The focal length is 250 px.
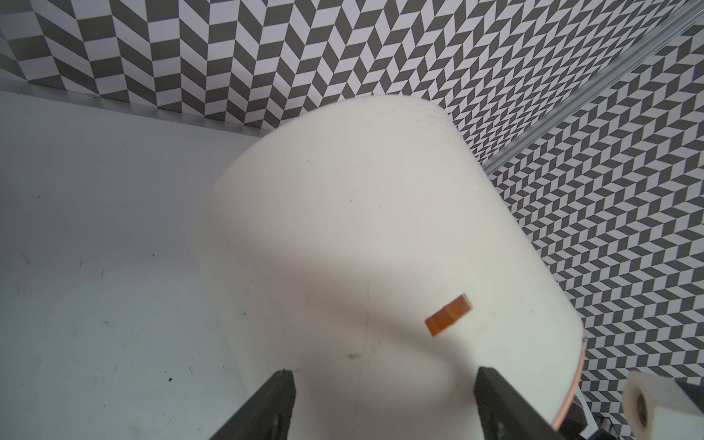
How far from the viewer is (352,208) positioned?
0.109m

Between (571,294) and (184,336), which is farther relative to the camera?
(571,294)

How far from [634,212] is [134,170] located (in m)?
0.903

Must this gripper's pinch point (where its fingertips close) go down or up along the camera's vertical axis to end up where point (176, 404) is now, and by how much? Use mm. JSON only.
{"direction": "down", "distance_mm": 92}

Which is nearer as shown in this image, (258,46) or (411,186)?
(411,186)

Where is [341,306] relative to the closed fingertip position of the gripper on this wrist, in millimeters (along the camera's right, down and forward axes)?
(-11, -20, 9)

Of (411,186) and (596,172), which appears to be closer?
(411,186)

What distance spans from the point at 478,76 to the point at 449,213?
451mm

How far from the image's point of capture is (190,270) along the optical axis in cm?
26.0

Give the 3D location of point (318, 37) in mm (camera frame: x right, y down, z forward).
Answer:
(-60, -226, 306)

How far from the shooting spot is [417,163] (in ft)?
0.403

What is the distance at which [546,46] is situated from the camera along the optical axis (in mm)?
443

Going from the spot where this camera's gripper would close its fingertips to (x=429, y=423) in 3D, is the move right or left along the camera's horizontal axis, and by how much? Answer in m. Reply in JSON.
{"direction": "right", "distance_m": 0.024}

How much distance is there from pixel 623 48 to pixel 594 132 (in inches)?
6.21

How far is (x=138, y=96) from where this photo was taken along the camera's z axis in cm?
30.0

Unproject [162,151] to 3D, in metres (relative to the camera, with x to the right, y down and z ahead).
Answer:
(-0.241, -0.088, 0.289)

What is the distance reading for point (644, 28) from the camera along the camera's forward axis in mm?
484

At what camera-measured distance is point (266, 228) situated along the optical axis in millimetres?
115

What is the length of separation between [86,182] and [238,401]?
0.251m

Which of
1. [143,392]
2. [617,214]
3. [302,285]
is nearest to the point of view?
[302,285]

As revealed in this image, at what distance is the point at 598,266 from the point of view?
1.994 ft

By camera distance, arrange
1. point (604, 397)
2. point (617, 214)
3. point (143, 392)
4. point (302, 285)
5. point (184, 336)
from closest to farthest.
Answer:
point (302, 285)
point (143, 392)
point (184, 336)
point (617, 214)
point (604, 397)

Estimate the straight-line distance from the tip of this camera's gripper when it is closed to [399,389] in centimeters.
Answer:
1.6

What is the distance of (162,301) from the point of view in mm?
238

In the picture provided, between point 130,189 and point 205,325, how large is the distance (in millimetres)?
157

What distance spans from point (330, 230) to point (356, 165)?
3.1cm

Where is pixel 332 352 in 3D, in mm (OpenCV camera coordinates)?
(-15, 48, 104)
